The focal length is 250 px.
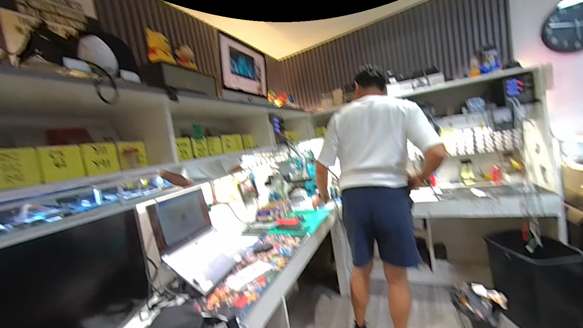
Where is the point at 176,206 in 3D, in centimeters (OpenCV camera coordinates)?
(-50.3, 18.6, 107.7)

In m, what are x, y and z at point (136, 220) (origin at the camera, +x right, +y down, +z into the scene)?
(-0.591, 0.217, 0.940)

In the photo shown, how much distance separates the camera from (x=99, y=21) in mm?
1001

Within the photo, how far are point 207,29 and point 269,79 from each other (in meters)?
0.82

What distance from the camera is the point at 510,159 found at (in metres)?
1.74

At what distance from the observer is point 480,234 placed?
1710 mm

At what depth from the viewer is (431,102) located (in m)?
1.69

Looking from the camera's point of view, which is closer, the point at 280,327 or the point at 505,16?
the point at 280,327

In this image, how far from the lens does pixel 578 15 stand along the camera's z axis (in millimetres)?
1634

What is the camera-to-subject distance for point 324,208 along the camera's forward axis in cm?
180.3

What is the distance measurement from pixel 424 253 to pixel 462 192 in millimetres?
597

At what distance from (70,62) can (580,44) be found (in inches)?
108.57

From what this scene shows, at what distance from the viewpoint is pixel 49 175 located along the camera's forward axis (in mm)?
634

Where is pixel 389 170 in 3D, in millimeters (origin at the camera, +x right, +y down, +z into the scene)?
(463, 30, 1161)

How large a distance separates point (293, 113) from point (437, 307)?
170.4 cm

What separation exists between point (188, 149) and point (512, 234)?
190.4 cm

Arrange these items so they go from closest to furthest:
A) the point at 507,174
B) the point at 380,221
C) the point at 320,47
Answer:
the point at 380,221 → the point at 507,174 → the point at 320,47

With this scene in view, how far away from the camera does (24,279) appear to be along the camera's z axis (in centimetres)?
79.1

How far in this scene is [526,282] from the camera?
140.5 cm

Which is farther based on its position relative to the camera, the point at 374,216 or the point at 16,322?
the point at 374,216

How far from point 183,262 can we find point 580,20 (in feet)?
9.19

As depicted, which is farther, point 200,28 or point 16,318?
point 200,28

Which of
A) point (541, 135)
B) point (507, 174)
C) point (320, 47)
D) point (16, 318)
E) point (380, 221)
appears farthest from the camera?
point (320, 47)
